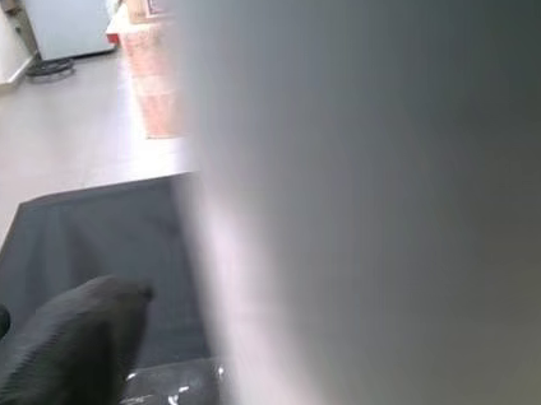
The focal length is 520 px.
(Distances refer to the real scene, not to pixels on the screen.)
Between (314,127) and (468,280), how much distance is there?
1.6 cm

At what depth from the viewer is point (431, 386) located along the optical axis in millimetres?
44

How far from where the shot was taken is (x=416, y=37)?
32mm

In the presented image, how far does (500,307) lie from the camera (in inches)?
1.56

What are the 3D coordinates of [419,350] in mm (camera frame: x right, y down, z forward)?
(12, 12, 43)

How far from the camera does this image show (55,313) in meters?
0.08

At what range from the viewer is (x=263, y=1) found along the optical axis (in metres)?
0.03

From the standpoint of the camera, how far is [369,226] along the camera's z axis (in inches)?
1.50

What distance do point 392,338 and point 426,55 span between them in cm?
2.3

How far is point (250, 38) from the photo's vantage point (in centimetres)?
3.5

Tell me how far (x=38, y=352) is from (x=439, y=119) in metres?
0.06

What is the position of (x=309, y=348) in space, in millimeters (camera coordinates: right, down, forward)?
(4, 14, 48)

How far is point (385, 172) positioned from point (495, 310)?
0.01 m

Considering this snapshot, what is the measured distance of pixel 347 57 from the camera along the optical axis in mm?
34

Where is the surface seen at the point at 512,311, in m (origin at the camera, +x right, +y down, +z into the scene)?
(0.018, 0.008, 0.040)

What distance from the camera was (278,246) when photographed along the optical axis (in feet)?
0.14

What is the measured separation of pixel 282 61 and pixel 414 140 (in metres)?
0.01
